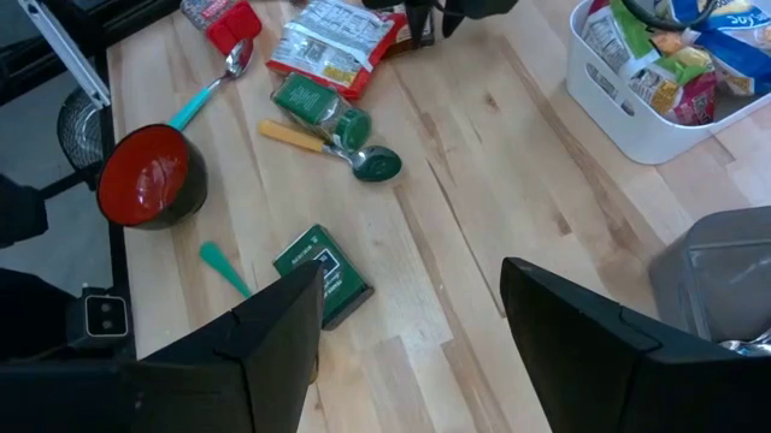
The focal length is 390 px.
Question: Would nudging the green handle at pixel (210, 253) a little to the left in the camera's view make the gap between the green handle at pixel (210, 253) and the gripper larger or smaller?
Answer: Larger

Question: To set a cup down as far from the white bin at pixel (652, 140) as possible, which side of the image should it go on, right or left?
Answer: Left

